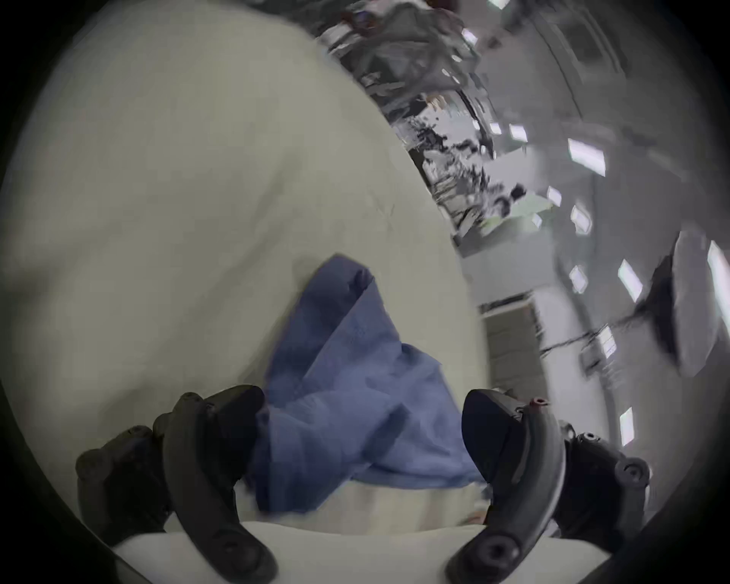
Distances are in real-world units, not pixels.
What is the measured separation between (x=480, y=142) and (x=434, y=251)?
3553 millimetres

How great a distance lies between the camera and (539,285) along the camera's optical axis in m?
2.846

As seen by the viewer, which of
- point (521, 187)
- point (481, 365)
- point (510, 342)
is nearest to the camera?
point (481, 365)

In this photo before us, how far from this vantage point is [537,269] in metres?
2.720

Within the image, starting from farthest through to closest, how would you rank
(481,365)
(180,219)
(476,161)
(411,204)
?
(476,161), (481,365), (411,204), (180,219)

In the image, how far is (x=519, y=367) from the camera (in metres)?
0.956

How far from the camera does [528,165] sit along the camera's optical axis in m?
3.911

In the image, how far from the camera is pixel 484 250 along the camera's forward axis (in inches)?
115.18

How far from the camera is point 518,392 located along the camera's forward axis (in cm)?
87.5

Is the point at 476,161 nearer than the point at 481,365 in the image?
No

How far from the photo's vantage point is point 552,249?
7.989 ft

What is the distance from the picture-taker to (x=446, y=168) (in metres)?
3.335

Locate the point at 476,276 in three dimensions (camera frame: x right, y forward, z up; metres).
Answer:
(1.792, 3.183, 0.268)

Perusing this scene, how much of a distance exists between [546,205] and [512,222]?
743 millimetres

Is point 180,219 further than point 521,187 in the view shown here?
No

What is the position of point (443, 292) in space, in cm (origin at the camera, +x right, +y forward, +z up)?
(17.4, 46.6, 0.1)

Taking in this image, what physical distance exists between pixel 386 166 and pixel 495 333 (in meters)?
1.239

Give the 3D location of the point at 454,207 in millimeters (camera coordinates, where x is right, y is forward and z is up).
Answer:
(1554, 3372, 1485)

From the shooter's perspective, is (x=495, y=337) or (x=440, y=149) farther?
(x=440, y=149)

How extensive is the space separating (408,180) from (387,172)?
0.154 meters

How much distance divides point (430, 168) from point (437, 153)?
29.3 centimetres

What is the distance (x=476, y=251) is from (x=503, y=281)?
0.701 metres

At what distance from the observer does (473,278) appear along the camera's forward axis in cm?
323.3
